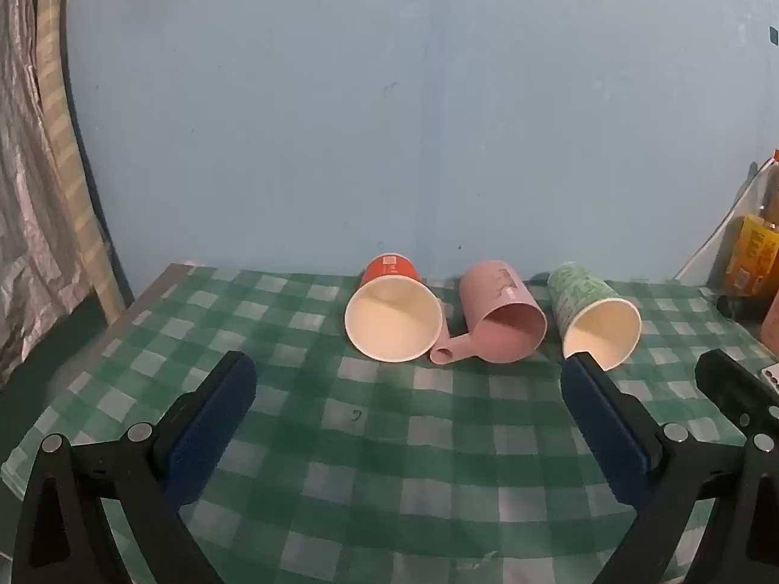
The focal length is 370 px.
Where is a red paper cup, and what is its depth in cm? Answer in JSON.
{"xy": [394, 308], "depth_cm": 35.8}
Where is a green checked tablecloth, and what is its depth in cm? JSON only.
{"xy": [384, 448], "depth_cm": 25.1}
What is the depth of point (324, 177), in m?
0.428
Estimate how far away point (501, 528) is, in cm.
18.9
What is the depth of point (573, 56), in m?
0.361
